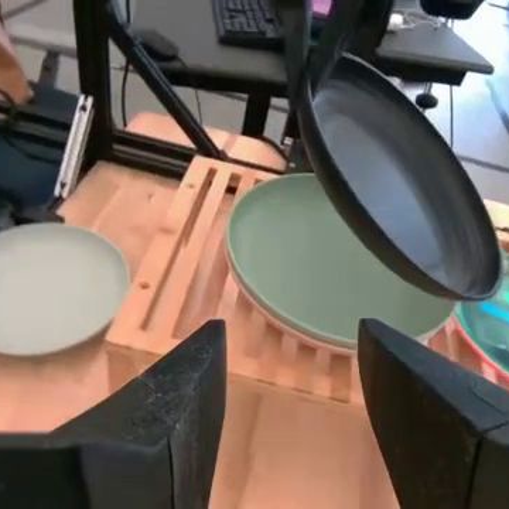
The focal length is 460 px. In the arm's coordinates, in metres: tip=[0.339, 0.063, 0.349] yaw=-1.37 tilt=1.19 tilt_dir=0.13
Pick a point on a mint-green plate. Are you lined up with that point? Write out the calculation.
Mint-green plate: at (316, 269)
Where the gripper would land, going straight down: below the image
Error right in the image ≈ 0.071 m
Error up in the image ≈ 0.204 m
Image right, in the arm's axes = (cos(yaw), sin(yaw)) = (cos(-1.37), sin(-1.37)) = (0.199, -0.980)
Image up, in the arm's axes = (-sin(yaw), cos(yaw)) = (0.980, 0.199)
Move = error right × image right + error up × image up = 0.071 × (0.199, -0.980) + 0.204 × (0.980, 0.199) = (0.214, -0.029) m
Goal = tip + move = (0.339, 0.063) + (0.214, -0.029) = (0.553, 0.034) m
Length of the move = √(0.214² + (-0.029)²) = 0.216 m
Lined up (within 0.02 m)? 0.216 ≥ 0.02, so no
